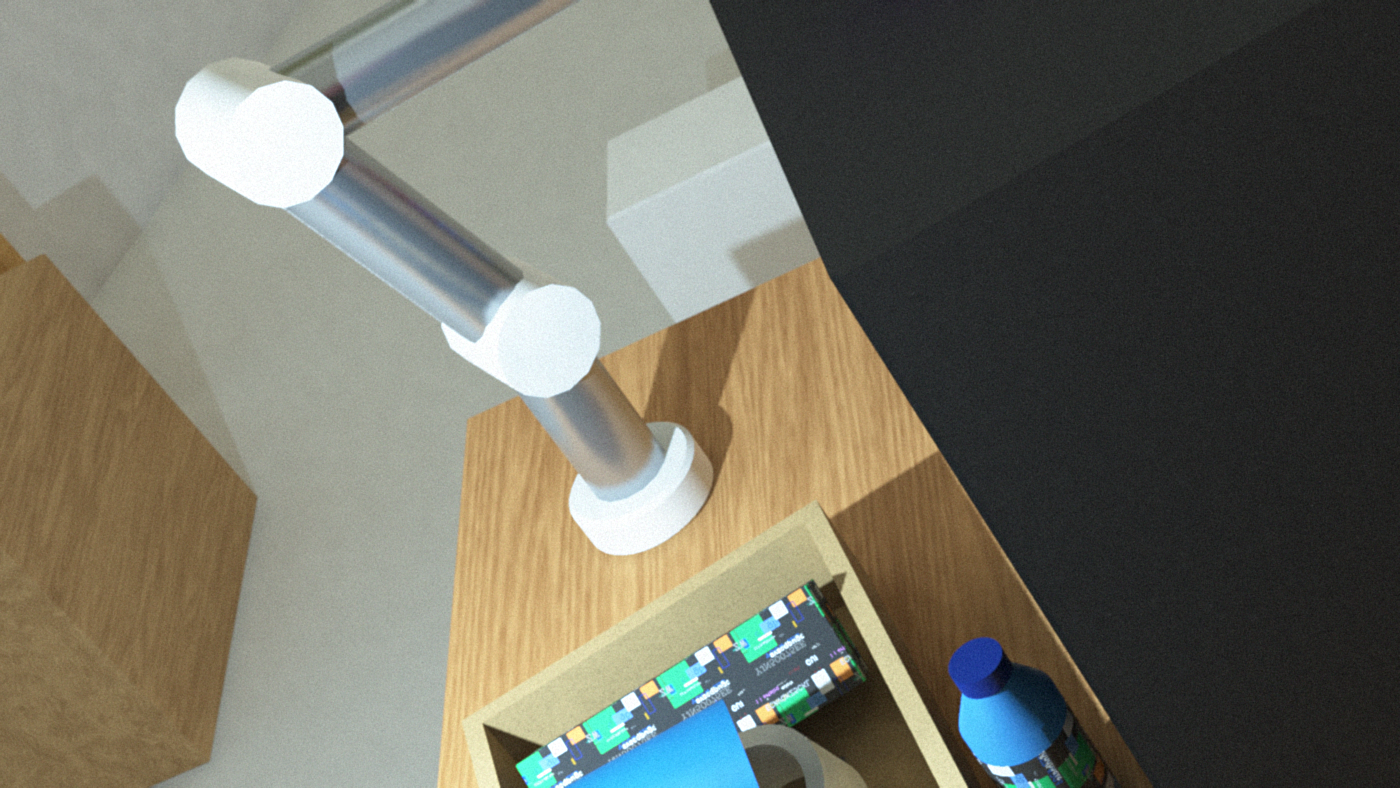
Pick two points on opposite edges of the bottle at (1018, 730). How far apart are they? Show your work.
Actual size: about 5.4 cm
Opposite edges: (978, 758), (1065, 700)
Size in pixels = sqrt((1065 - 978)^2 + (758 - 700)^2) = 105 px
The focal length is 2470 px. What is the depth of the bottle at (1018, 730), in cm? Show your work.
Depth = focal length * actual size / size in pixels = 2470 * 5.4 / 105 = 127.0 cm
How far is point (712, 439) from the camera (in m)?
1.748
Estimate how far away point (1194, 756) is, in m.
1.137
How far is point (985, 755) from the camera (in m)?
1.275
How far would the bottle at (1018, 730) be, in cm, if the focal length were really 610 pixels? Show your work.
Depth = focal length * actual size / size in pixels = 610 * 5.4 / 105 = 31.4 cm
